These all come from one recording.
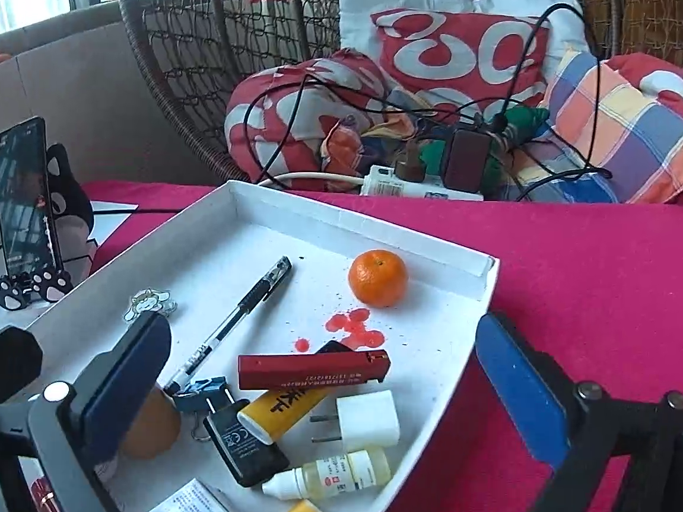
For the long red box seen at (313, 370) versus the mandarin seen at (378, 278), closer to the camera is the long red box.
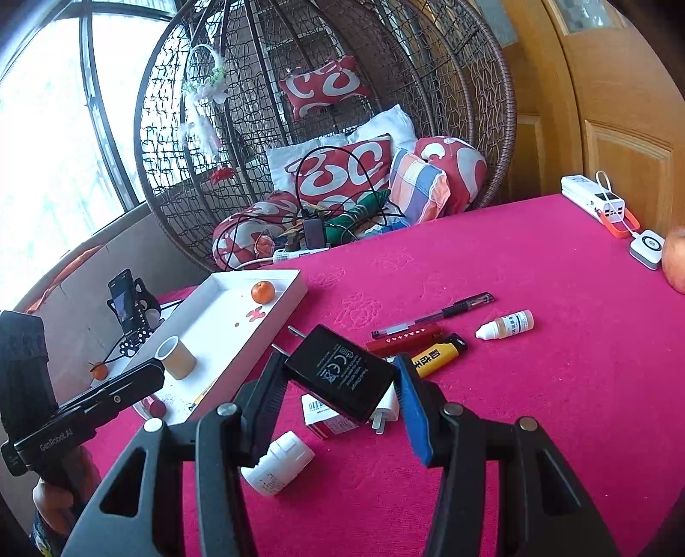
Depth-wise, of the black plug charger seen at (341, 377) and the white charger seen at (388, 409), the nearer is the black plug charger.
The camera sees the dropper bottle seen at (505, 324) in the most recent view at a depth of 21.3 centimetres.
